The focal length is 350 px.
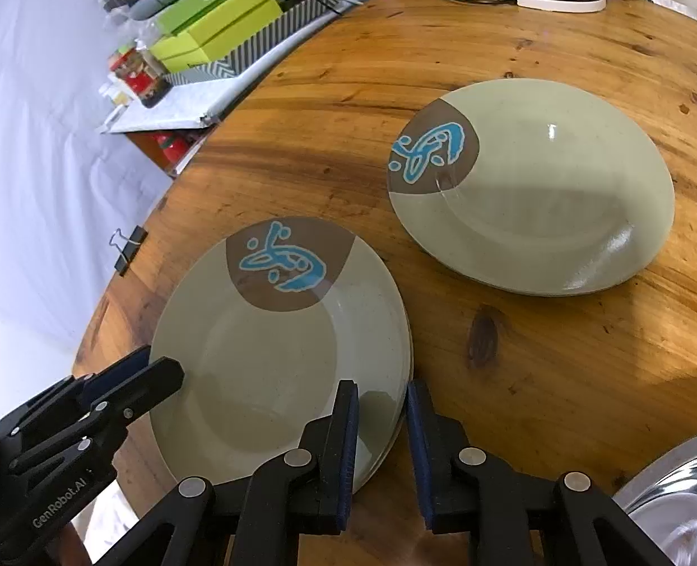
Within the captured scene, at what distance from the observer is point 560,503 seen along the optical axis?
53 mm

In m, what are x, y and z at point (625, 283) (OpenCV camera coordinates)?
(0.123, -0.002, 0.118)

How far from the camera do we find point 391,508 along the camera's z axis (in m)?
0.120

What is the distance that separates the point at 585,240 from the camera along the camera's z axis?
124 millimetres

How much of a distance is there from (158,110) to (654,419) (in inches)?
29.13

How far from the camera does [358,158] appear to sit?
8.42 inches

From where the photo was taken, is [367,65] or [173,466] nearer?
[173,466]

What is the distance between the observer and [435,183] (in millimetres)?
164

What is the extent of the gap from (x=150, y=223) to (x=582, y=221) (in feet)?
1.154

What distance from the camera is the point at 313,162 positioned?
0.759ft

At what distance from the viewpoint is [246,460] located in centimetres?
14.1

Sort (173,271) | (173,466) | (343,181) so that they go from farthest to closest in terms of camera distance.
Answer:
1. (173,271)
2. (343,181)
3. (173,466)

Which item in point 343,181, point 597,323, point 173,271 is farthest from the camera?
point 173,271

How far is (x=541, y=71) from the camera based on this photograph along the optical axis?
194 millimetres

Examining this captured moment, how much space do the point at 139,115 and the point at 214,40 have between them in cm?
32.4

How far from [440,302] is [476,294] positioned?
0.67 inches

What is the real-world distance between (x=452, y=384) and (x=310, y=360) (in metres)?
0.062

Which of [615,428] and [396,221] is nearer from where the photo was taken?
[615,428]

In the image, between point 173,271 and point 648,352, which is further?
point 173,271

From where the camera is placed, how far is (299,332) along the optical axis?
0.515ft

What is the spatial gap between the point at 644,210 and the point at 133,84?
75.9 centimetres

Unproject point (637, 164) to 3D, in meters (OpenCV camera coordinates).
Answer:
(0.144, -0.064, 0.121)

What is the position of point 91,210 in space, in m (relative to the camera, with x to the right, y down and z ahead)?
(-0.818, -0.240, 0.851)
